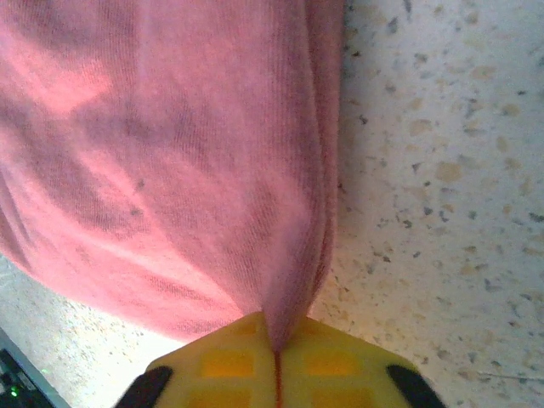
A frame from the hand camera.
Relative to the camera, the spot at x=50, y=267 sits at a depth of 17.1 centimetres.
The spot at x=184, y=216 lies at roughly 10.6 centimetres from the camera.
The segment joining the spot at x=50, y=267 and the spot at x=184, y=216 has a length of 11.3 centimetres.
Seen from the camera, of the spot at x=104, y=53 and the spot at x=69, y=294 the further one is the spot at x=69, y=294.
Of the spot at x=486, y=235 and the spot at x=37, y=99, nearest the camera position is the spot at x=486, y=235.
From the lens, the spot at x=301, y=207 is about 7.7 centimetres away.
